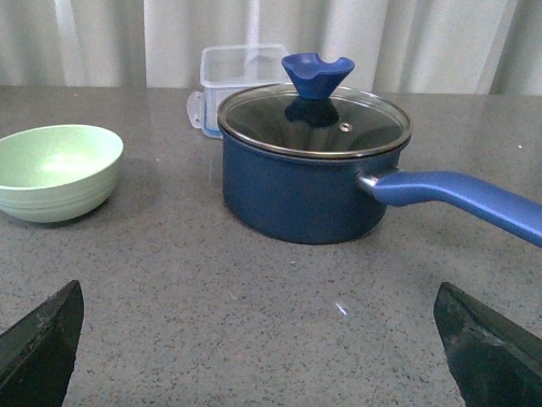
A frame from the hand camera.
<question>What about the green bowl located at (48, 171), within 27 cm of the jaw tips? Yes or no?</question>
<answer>no</answer>
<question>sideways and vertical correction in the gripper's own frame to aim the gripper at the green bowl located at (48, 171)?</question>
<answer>18.2 cm to the left, then 13.0 cm down</answer>
